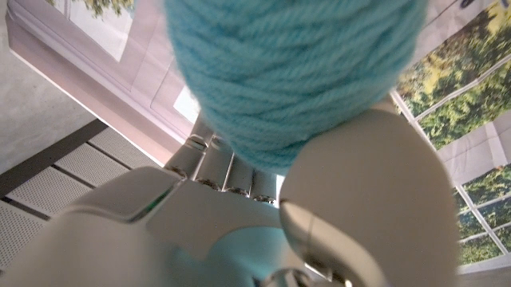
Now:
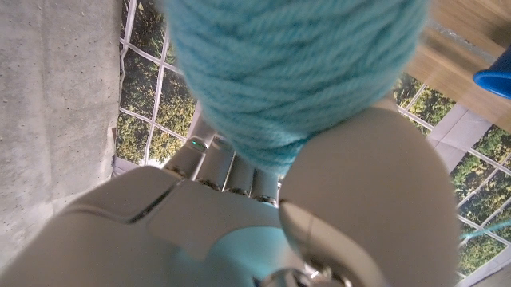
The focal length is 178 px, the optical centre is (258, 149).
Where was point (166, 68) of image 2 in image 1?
out of view
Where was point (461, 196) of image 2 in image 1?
[499, 194]
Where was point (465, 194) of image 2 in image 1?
[504, 193]
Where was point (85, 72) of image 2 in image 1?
out of view
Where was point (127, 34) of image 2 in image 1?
out of view
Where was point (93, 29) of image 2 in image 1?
out of view
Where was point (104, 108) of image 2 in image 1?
out of view
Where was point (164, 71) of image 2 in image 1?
out of view
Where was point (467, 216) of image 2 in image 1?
[487, 217]
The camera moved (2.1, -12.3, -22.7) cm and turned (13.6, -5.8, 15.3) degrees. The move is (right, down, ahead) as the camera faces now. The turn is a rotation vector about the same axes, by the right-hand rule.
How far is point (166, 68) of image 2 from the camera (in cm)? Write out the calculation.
Match in image 1: out of view, so can't triangulate
Depth ~ 55.0 cm
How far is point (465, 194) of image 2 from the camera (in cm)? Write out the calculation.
Match in image 1: (504, 193)
Lens distortion: small
Corrected for the turn = (504, 193) rotated by (-13.6, 5.8, -15.3) degrees = (590, 165)
Disparity in x = 590 - 465 = 125 px
Pixels from centre = 590 - 258 = 332 px
Depth = (focal length * move right - pixels from centre * move ahead) / disparity = (178 * 2.1 - 332 * (-22.7)) / 125 = (373.8 - (-7536.4)) / 125 = 7910.2 / 125 = 63.3 cm
